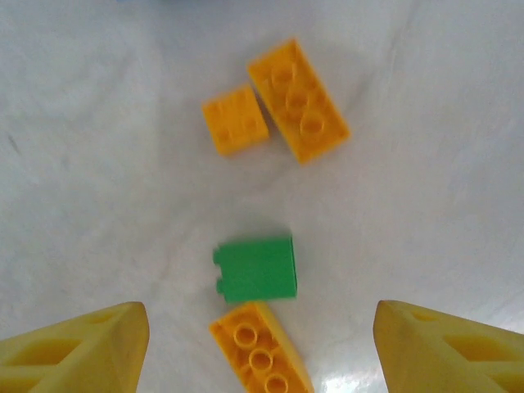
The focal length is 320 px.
### With the gripper heading straight on, would it miss the green brick near [255, 268] by more than 0.02m?
Yes.

### Moving the orange brick near [262, 356] toward the green brick near [255, 268]: up or down, as seen in the picture?
Up.

